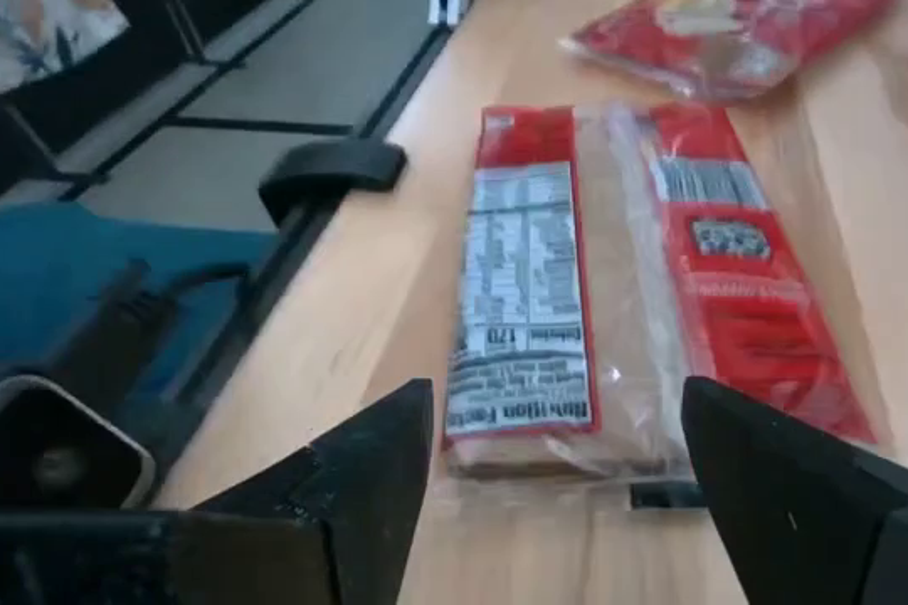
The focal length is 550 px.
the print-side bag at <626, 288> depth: 0.157 meters
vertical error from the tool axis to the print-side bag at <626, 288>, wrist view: Up: 0.005 meters
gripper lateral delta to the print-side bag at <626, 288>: Right: 0.025 meters
